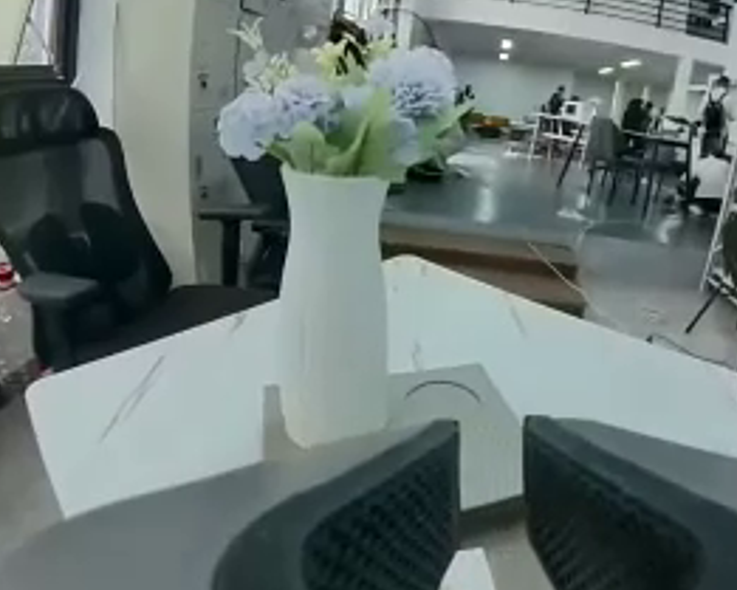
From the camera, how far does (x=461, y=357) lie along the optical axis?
0.59m

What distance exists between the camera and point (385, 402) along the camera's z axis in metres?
0.39

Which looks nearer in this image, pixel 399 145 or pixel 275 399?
pixel 399 145

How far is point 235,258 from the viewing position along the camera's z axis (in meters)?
1.34

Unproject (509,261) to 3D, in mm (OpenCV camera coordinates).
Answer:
(891, -206, 2611)

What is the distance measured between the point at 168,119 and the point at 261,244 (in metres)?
0.69

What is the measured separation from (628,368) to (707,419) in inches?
5.32

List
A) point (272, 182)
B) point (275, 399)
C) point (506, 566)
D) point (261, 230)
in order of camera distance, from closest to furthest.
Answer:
point (506, 566) < point (275, 399) < point (261, 230) < point (272, 182)

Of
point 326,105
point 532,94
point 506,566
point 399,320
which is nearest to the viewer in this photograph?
point 326,105

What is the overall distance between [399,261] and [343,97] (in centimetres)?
64.7

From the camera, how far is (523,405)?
0.49 m

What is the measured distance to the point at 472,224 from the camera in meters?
2.81

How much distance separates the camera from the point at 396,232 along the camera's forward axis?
114.09 inches

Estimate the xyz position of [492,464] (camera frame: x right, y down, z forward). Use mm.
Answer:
(103, 153, 360)

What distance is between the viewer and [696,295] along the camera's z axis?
7.508 feet

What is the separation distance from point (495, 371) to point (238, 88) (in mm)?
1832

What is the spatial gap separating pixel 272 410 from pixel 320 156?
259 millimetres

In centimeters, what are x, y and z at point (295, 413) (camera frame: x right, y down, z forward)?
(-6.5, 10.2, 38.0)

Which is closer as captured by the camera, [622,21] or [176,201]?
[176,201]

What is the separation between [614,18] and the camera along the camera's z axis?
3.26 metres

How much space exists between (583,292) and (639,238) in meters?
0.76

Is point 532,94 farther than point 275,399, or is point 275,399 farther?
point 532,94

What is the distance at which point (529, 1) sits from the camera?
349.9 centimetres
